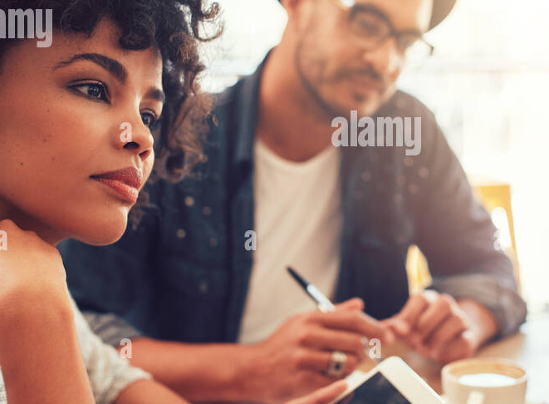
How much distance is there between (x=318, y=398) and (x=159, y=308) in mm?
746

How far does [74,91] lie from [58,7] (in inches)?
3.4

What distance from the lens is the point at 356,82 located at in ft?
5.18

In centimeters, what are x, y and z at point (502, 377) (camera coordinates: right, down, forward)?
(31, 24, 100)

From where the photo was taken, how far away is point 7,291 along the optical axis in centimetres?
71

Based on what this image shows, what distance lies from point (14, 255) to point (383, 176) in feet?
3.57

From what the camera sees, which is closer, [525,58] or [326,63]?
[326,63]

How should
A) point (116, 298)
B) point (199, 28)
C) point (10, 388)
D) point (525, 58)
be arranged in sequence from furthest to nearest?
point (525, 58), point (116, 298), point (199, 28), point (10, 388)

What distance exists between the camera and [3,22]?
0.77 metres

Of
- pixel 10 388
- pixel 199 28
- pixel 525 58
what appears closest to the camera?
pixel 10 388

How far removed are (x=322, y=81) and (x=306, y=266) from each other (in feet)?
1.37

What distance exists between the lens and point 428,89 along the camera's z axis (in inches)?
155

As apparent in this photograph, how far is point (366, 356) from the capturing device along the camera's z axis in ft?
4.18

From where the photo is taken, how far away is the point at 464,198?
1.75 m

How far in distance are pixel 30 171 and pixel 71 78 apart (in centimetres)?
10

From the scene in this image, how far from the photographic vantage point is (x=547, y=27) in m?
4.29

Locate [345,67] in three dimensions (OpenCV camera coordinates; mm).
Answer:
(150, -283, 1587)

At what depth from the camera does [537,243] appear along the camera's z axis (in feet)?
14.6

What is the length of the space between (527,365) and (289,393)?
43cm

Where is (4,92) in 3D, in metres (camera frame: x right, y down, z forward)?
(-0.25, -0.10, 0.76)

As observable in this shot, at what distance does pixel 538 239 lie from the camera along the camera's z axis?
4479mm

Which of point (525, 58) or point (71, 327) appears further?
point (525, 58)
